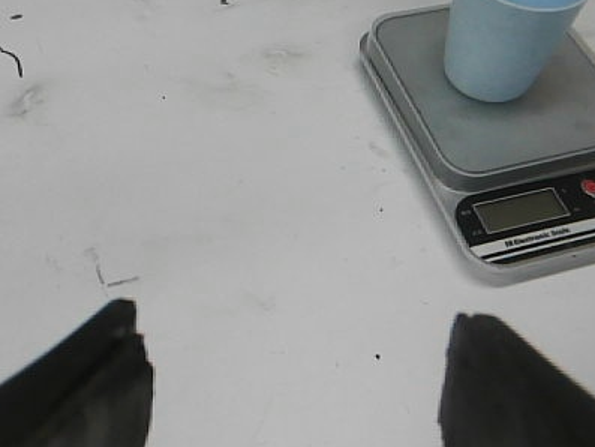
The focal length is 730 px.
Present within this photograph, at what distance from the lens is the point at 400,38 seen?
482 millimetres

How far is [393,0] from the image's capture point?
566 mm

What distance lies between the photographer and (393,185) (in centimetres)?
45.9

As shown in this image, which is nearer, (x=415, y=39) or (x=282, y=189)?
(x=282, y=189)

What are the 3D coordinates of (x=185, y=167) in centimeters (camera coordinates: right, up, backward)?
(-6.9, 3.5, -45.5)

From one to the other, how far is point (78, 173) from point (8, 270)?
0.241 feet

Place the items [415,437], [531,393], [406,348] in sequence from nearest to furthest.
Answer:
[531,393], [415,437], [406,348]

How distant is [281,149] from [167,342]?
0.148m

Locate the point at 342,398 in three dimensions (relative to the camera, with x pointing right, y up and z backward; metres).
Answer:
(0.023, -0.088, -0.377)

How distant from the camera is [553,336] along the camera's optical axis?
405 mm

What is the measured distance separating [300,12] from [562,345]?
304 millimetres

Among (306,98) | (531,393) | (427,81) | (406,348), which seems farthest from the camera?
(306,98)

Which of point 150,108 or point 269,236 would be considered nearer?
point 269,236

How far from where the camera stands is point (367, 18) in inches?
21.65

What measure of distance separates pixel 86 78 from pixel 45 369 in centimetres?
42.8

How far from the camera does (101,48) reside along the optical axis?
50.9 centimetres

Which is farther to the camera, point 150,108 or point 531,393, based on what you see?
point 150,108

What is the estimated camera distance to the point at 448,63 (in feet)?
1.484

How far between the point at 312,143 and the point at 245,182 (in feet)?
0.179

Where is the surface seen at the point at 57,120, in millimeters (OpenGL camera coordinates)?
(-152, 65, -469)

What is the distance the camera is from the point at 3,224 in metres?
0.422

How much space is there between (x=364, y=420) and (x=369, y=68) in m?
0.235

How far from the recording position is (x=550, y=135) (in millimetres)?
443
